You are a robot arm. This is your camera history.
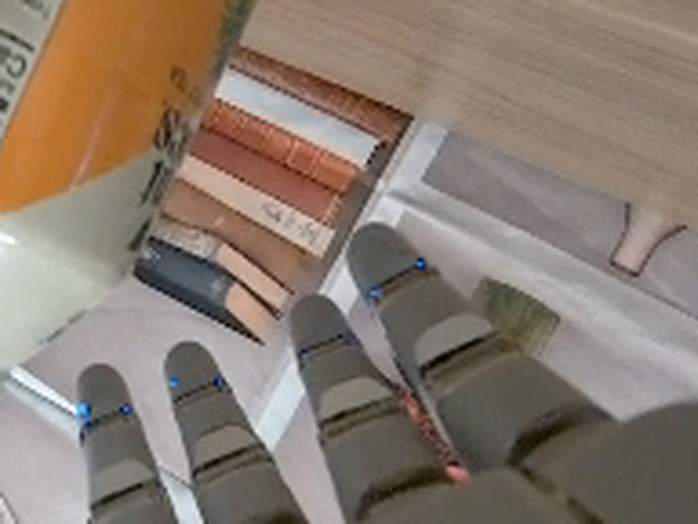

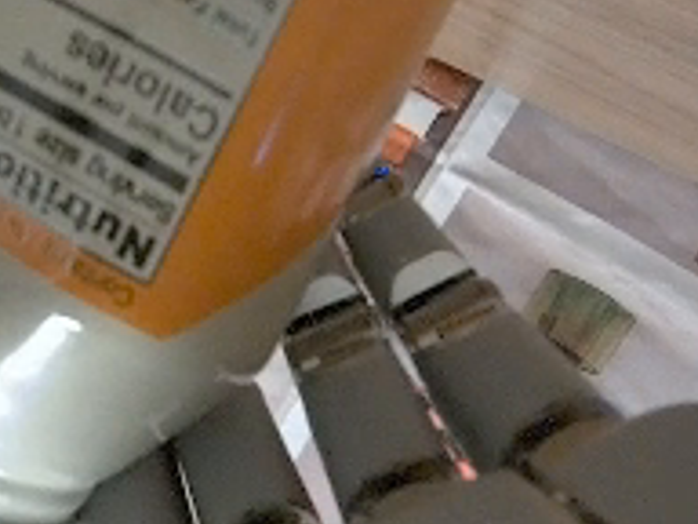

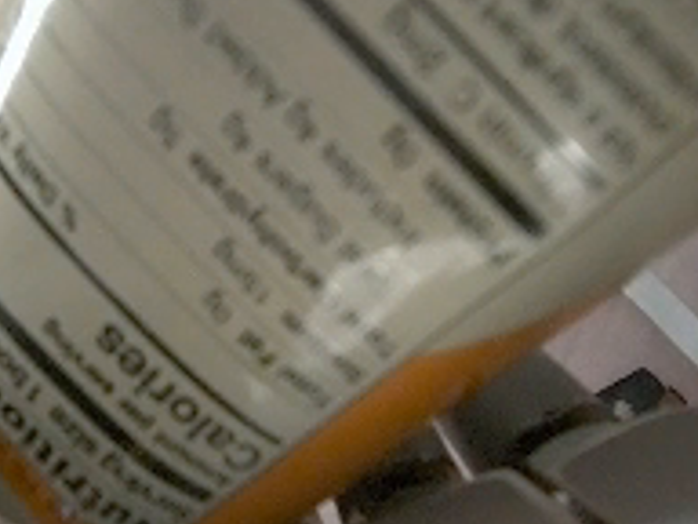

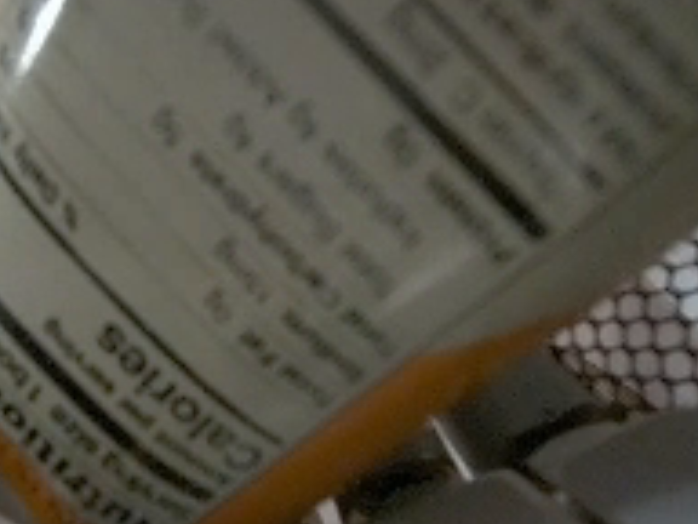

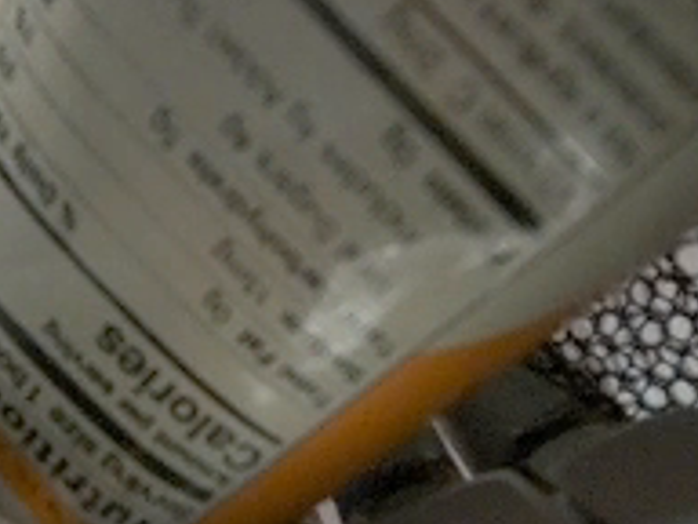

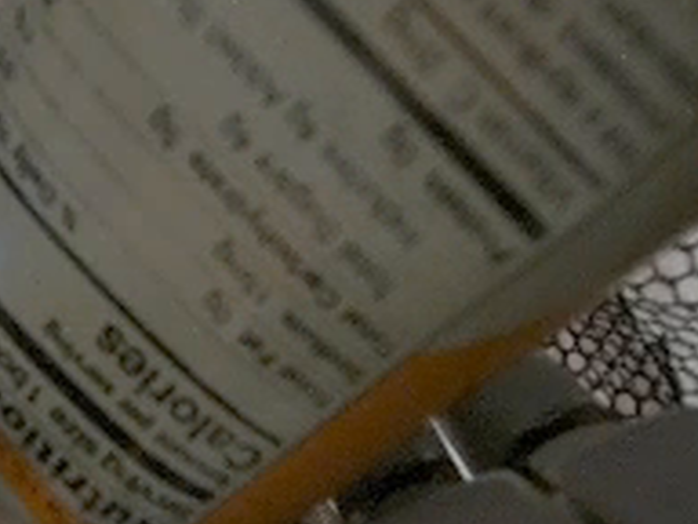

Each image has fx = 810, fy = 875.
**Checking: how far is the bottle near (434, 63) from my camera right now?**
~0.054 m

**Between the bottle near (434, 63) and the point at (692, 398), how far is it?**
~0.578 m

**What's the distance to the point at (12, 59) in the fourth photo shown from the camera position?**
~0.061 m

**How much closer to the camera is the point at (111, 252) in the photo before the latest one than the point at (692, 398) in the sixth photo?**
0.526 m

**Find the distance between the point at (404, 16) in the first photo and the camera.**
~0.350 m

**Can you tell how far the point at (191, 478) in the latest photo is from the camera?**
~0.067 m

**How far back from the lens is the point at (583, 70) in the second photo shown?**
~0.354 m

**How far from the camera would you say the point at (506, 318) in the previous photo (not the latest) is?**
~0.068 m

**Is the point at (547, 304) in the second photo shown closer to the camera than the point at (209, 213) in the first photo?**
Yep

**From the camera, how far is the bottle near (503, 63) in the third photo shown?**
~0.059 m

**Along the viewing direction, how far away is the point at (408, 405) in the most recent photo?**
~0.068 m

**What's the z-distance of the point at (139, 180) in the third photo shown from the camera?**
~0.060 m

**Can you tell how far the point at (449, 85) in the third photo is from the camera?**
~0.059 m

